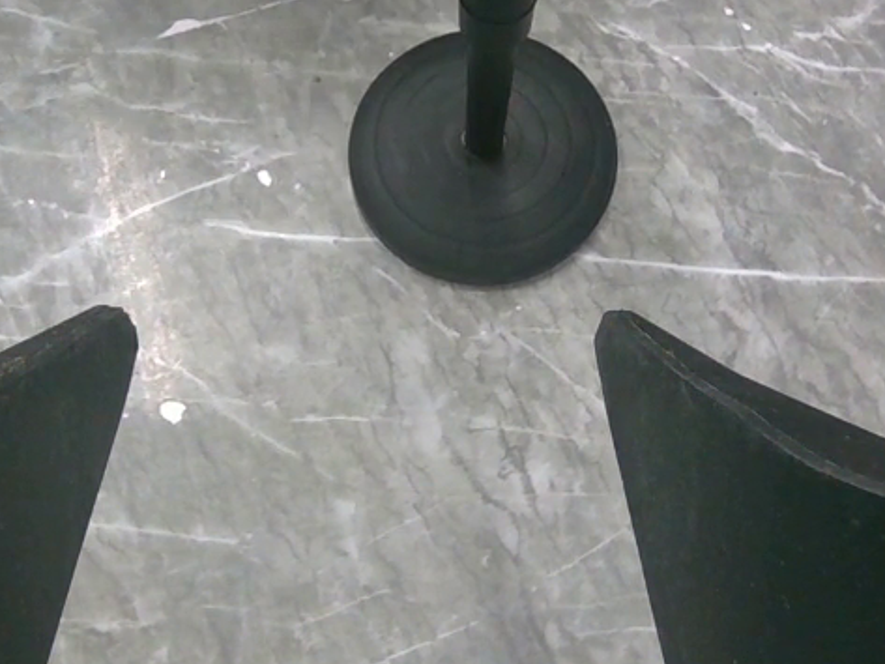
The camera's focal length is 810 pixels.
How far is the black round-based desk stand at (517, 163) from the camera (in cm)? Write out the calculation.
Real size ≈ 11.3 cm
Edges: (350, 150), (615, 171)
Size in the image = √((615 - 350)² + (171 - 150)²) = 266 px
Depth = focal length · real size / size in the image = 810 · 11.3 / 266 = 34.4 cm
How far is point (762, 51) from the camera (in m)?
0.37
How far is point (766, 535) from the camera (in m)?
0.08
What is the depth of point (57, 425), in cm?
11.9
